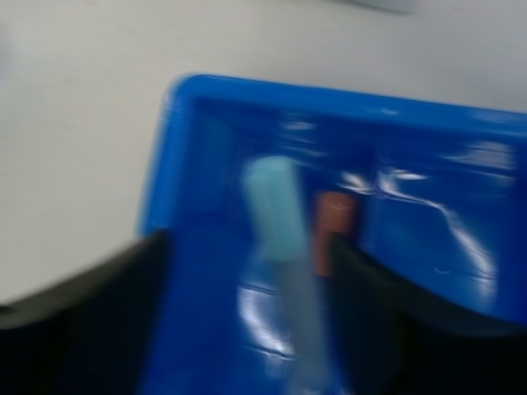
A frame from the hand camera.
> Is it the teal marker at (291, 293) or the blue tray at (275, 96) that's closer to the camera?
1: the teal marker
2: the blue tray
2
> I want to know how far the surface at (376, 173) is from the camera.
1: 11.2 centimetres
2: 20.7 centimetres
2
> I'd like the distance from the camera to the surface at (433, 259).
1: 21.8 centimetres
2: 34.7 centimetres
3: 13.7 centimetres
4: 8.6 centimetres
1
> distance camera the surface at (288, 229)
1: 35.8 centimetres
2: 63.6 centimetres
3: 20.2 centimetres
3
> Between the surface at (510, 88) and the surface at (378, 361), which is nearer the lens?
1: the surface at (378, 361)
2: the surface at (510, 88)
1
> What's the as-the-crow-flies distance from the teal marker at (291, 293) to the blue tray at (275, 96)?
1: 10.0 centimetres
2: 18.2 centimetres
1
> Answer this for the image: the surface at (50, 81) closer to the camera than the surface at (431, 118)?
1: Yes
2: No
2
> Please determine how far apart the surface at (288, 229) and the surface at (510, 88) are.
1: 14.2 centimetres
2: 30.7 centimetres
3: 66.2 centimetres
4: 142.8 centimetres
1
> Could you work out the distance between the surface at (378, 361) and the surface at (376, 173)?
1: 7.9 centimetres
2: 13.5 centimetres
2
